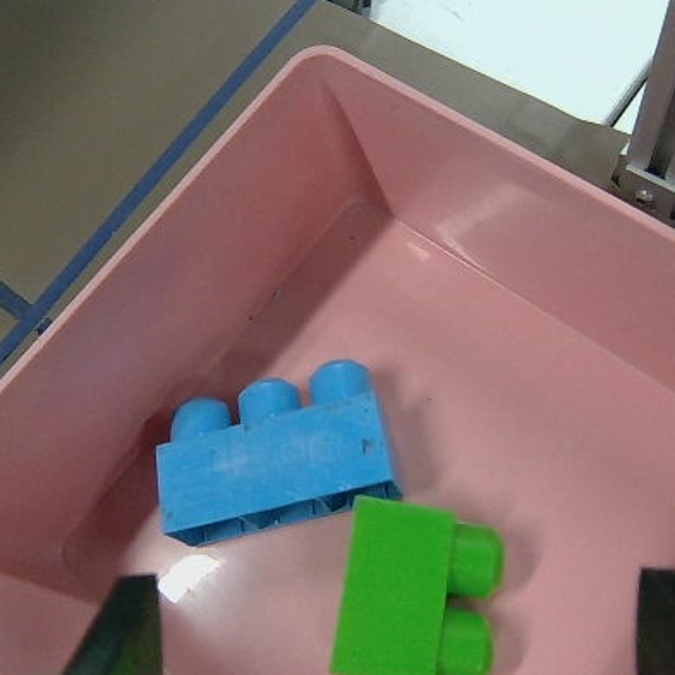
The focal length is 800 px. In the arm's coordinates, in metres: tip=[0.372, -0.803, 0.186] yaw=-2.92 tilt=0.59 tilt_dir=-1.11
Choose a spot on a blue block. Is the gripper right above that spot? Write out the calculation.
Blue block: at (294, 462)
Going straight down, the gripper lands at: (435, 638)
Offset right in the picture: about -0.051 m
Offset up in the picture: about 0.066 m
Picture right, in the arm's axes = (cos(yaw), sin(yaw)) = (cos(-2.92), sin(-2.92)) = (-0.976, -0.220)
Picture up, in the arm's axes = (-sin(yaw), cos(yaw)) = (0.220, -0.976)
Move = offset right * picture right + offset up * picture up = -0.051 * (-0.976, -0.220) + 0.066 * (0.220, -0.976) = (0.064, -0.053) m
Target = tip + move = (0.372, -0.803) + (0.064, -0.053) = (0.436, -0.856) m
Distance to move = sqrt(0.064^2 + (-0.053)^2) = 0.083 m
Lined up (within 0.02 m)? 0.083 >= 0.02, so no
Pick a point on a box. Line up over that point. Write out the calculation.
Box: at (600, 390)
Going straight down, the gripper lands at: (435, 638)
Offset right in the picture: about 0.075 m
Offset up in the picture: about 0.098 m
Picture right, in the arm's axes = (cos(yaw), sin(yaw)) = (cos(-2.92), sin(-2.92)) = (-0.976, -0.220)
Picture up, in the arm's axes = (-sin(yaw), cos(yaw)) = (0.220, -0.976)
Move = offset right * picture right + offset up * picture up = 0.075 * (-0.976, -0.220) + 0.098 * (0.220, -0.976) = (-0.052, -0.112) m
Target = tip + move = (0.372, -0.803) + (-0.052, -0.112) = (0.320, -0.915) m
Distance to move = sqrt((-0.052)^2 + (-0.112)^2) = 0.123 m
Lined up before moving (within 0.02 m)? 0.123 >= 0.02, so no
